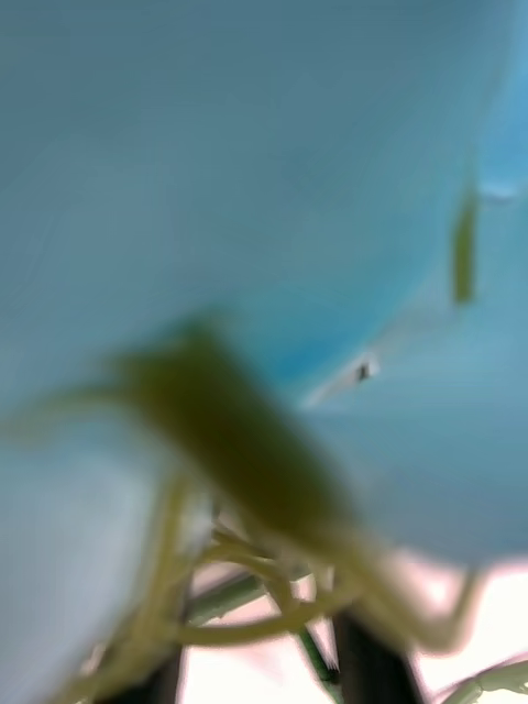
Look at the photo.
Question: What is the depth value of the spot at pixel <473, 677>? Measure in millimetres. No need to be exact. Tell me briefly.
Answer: Roughly 159 mm.

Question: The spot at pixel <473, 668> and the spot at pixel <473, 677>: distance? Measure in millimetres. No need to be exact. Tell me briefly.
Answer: I get 6 mm.

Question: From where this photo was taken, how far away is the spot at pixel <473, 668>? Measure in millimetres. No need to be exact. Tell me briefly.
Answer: Around 157 mm.

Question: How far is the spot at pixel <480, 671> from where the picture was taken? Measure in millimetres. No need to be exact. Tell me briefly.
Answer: It's about 159 mm away.

